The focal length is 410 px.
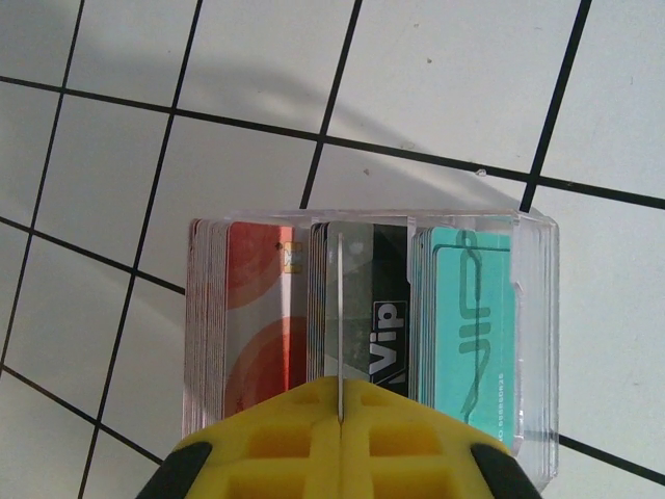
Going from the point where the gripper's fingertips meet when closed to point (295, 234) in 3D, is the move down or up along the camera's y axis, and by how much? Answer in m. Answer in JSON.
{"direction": "up", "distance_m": 0.040}

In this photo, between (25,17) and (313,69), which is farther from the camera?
(25,17)

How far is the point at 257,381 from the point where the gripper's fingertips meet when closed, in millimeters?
48

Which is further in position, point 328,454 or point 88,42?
point 88,42

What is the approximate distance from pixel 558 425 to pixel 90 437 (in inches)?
10.42

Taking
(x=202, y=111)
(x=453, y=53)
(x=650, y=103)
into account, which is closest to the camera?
(x=650, y=103)

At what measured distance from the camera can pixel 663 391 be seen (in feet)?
0.50

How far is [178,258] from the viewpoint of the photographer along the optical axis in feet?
0.78

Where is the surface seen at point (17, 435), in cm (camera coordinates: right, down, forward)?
(-21.7, 12.7, 28.2)

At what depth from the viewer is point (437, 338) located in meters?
0.13

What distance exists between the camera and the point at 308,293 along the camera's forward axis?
139 millimetres

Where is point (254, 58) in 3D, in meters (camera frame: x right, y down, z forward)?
(-0.042, -0.106, 0.224)

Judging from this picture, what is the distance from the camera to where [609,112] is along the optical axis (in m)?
0.16

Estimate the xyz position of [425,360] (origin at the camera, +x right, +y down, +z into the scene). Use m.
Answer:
(0.030, 0.035, 0.132)

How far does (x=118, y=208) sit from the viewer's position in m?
0.26

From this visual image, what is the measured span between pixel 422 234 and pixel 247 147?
12.7cm

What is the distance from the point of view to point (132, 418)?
24.5 cm

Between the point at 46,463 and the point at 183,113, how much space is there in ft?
0.81

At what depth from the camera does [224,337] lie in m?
0.13

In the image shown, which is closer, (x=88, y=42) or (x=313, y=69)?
(x=313, y=69)

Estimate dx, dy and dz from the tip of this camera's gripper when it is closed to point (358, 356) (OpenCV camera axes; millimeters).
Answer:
(8, 1, 47)

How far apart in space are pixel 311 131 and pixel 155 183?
0.341 feet

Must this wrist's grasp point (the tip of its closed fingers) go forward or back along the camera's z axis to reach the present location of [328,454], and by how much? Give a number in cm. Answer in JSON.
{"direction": "back", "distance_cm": 3.2}

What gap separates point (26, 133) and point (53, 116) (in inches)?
1.13

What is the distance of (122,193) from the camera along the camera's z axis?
255 mm

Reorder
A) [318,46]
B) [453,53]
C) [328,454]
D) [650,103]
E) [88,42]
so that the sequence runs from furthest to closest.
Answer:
[88,42], [318,46], [453,53], [650,103], [328,454]

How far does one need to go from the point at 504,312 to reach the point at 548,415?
5.1 centimetres
